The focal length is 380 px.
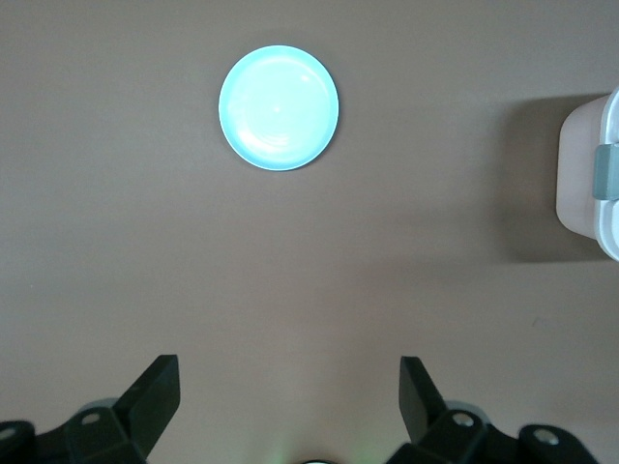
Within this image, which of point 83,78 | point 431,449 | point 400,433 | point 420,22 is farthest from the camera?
point 400,433

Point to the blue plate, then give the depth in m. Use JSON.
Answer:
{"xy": [279, 107], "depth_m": 0.583}

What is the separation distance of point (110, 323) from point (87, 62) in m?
0.440

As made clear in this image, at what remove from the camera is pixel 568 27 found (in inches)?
21.60

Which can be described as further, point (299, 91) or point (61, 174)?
point (61, 174)

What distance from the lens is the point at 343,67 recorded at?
22.63 inches

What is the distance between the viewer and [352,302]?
63.7 centimetres

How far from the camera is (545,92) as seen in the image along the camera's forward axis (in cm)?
56.5

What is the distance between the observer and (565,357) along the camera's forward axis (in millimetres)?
634

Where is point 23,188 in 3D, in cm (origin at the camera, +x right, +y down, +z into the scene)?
(-49.2, -8.0, 63.3)

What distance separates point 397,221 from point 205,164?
1.068ft

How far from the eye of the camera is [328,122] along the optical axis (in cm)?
57.8

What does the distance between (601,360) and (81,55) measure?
39.11 inches

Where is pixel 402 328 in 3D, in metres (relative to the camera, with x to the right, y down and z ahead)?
(0.154, 0.158, 0.640)

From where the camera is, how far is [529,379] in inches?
25.37

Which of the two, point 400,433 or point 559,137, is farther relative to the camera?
point 400,433

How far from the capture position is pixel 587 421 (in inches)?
25.66

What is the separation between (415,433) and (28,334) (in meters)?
0.791
